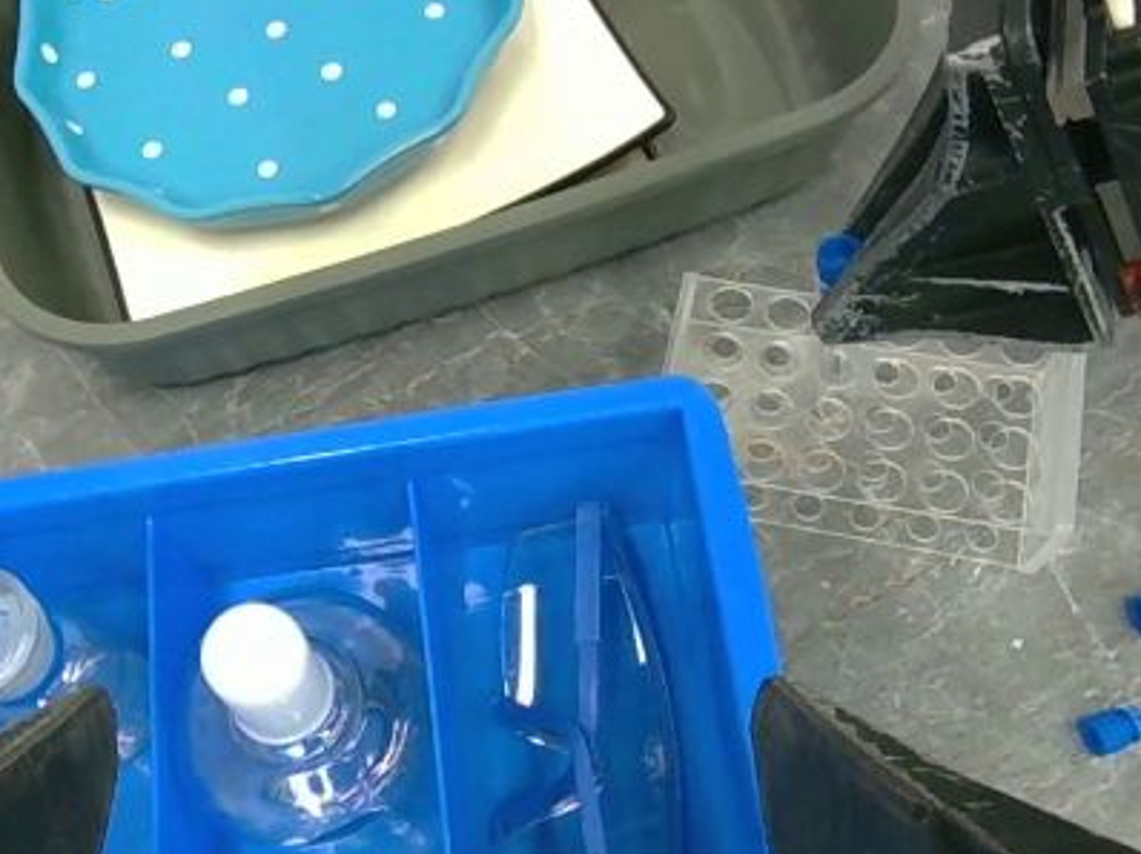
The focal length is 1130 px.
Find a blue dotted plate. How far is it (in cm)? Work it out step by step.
Position in the image: (242, 53)
Opposite edges: (18, 54), (491, 54)
Size in the image = 491 − 18 = 473 px
True size ≈ 18.4 cm
Distance = focal length × true size ÷ size in the image = 1130 × 18.4 ÷ 473 = 44.0 cm
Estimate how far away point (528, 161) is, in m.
0.41
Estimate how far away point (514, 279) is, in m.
0.42
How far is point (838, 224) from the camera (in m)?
0.43
